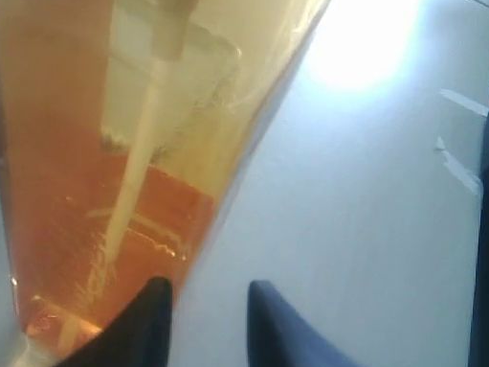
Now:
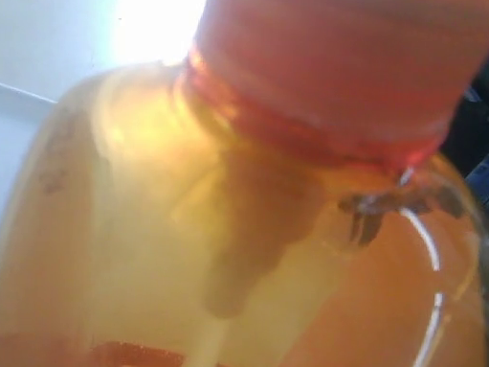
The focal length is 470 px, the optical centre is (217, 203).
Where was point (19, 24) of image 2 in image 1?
out of view
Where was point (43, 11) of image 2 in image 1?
out of view
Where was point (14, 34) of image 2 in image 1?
out of view
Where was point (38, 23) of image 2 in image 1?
out of view
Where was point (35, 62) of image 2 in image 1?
out of view
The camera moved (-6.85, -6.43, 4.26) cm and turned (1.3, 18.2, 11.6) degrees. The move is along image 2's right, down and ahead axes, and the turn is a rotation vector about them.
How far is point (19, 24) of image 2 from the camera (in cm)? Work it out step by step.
Match in image 1: out of view, so can't triangulate
Depth by eye: about 45.6 cm
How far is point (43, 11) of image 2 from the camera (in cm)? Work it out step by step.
Match in image 1: out of view, so can't triangulate
Depth by eye: about 48.4 cm
